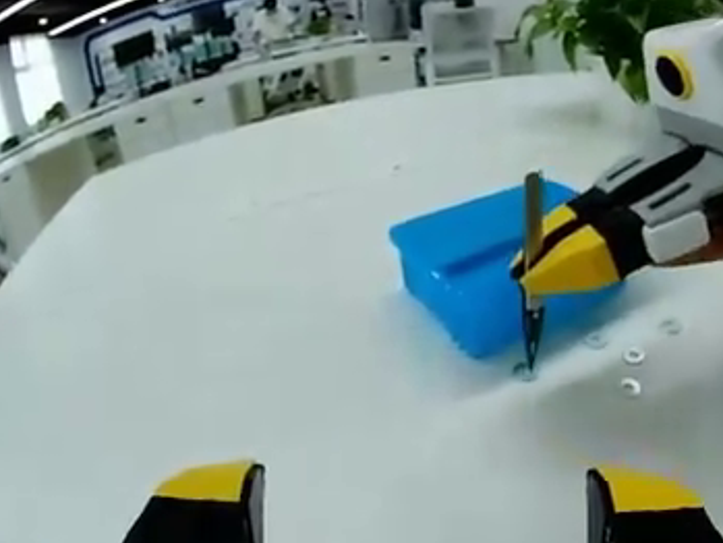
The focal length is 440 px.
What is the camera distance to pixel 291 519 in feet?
0.677

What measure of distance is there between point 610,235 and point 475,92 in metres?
0.919

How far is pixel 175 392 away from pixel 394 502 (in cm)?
18.6

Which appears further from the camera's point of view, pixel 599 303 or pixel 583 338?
pixel 599 303

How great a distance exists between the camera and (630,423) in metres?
0.207

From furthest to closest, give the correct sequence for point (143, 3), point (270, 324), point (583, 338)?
point (143, 3) > point (270, 324) > point (583, 338)

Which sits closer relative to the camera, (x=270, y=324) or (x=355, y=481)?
(x=355, y=481)

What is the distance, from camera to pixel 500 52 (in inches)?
100.27

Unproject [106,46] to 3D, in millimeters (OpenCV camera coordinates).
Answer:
(-3678, -2994, 4744)

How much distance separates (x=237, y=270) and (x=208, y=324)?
0.277ft

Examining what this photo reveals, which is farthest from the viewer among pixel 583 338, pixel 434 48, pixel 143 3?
pixel 143 3

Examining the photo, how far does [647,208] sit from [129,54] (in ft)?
18.506

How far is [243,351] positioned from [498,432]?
7.80 inches

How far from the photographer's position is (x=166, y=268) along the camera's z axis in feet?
1.547

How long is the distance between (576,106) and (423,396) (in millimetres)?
778

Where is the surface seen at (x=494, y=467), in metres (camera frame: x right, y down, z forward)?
(0.068, 0.106, 0.210)

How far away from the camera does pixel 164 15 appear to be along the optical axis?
15.400 feet

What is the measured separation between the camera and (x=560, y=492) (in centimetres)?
18.7

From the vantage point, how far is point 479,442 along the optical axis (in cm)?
22.6

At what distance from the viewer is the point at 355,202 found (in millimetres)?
523

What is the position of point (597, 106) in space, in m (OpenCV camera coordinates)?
(0.481, -0.346, 0.767)

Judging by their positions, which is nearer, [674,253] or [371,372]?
[674,253]

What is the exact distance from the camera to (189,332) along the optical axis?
1.183 feet
